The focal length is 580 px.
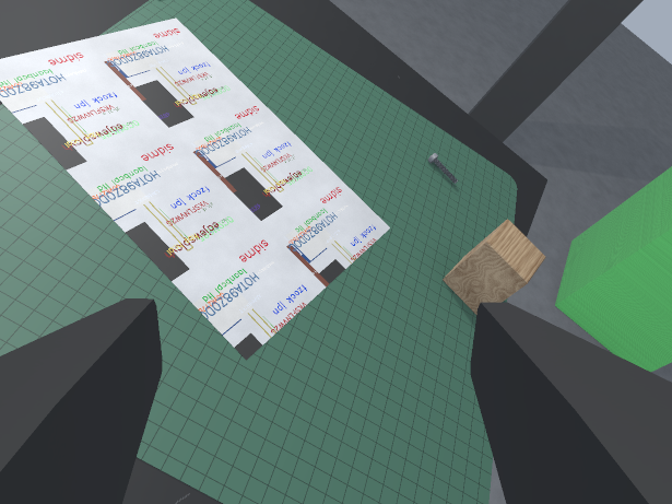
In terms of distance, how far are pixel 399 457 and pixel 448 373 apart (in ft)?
0.31

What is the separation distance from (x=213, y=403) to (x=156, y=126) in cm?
23.7

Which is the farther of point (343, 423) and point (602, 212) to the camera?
point (602, 212)

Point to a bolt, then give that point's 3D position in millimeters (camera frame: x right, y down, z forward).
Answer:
[441,167], at (115, -92, 634)

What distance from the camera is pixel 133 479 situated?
32.3 centimetres

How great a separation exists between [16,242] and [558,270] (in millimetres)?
1909

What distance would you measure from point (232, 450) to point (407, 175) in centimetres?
34.8

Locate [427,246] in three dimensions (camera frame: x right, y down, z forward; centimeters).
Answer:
(8.8, -0.5, 55.8)

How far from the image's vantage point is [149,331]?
4.53 inches

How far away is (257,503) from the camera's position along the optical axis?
34.8 centimetres

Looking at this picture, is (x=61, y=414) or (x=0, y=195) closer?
(x=61, y=414)

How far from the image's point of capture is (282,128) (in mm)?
552

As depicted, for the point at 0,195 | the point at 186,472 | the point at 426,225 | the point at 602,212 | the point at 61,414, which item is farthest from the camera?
the point at 602,212

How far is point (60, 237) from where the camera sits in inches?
14.98

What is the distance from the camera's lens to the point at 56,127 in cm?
42.7

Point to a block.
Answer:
(495,267)

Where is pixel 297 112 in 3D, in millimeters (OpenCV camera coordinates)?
(-38, -140, 578)

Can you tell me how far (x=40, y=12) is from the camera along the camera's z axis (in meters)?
0.48

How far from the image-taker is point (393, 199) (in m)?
0.57
